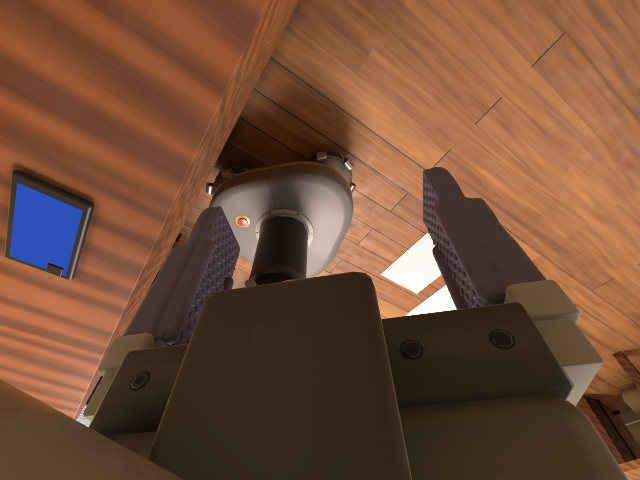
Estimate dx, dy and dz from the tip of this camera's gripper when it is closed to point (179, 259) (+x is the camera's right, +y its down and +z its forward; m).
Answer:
(-0.056, 0.021, -0.034)

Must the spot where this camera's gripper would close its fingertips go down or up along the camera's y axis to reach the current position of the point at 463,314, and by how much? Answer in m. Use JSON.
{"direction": "down", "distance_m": 0.030}

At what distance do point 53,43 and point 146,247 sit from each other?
0.648ft

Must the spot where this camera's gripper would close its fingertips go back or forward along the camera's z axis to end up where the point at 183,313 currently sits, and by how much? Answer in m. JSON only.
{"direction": "back", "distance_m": 0.053}

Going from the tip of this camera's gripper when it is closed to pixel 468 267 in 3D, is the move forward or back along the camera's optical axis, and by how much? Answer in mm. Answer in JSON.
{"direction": "back", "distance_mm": 62}

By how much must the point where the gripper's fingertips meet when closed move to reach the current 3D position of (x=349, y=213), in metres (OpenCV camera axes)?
(0.095, -0.073, 0.891)

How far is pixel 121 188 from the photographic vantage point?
31.4cm

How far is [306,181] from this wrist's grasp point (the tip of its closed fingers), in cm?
83.2

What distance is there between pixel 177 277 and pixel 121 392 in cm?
4.9

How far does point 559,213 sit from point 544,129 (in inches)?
16.60

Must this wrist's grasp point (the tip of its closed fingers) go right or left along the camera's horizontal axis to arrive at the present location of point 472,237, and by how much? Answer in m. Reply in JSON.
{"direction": "right", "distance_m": 0.047}

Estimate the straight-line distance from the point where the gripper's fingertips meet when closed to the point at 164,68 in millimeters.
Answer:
193

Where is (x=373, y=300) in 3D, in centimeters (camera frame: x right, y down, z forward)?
(0.9, 1.0, 5.2)

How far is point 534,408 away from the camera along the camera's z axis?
0.175 ft

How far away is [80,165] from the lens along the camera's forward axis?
0.979ft

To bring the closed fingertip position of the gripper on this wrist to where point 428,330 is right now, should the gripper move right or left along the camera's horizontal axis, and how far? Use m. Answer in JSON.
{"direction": "right", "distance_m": 0.021}

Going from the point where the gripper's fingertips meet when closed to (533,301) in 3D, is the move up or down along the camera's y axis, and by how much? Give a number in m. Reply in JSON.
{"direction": "down", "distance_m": 0.029}

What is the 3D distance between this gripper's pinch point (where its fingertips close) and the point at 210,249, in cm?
5.7

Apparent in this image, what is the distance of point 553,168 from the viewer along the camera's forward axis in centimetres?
123.0

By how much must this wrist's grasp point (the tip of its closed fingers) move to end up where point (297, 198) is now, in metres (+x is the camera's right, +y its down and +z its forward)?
(-0.073, -0.117, 0.850)
